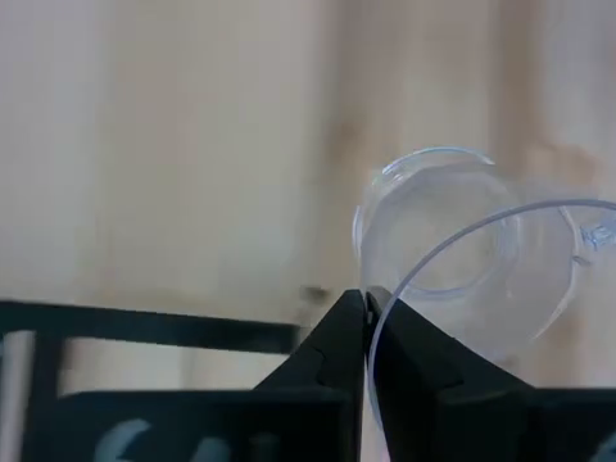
Prompt: Please verify whether the lens is less than 10 cm from the point at (x=175, y=191). Write 1 for yes and 0 for no.
Response: 0

Prompt: In this picture, how far from the camera is the point at (x=516, y=184), in cm?
Response: 31.6 cm.

Prompt: So how far away from us is the point at (x=105, y=159) in this picture, in cm?
Response: 33.8 cm.

Prompt: The point at (x=520, y=166) is how far from the point at (x=105, y=159), in cm?
Response: 32.8 cm.

Prompt: Compute the depth of the point at (x=520, y=166) in camera coordinates. I need it in cm.
Response: 31.6 cm.

Prompt: Calculate the distance from the point at (x=152, y=229) to the point at (x=249, y=135). I need it in cm.
Response: 10.7 cm.

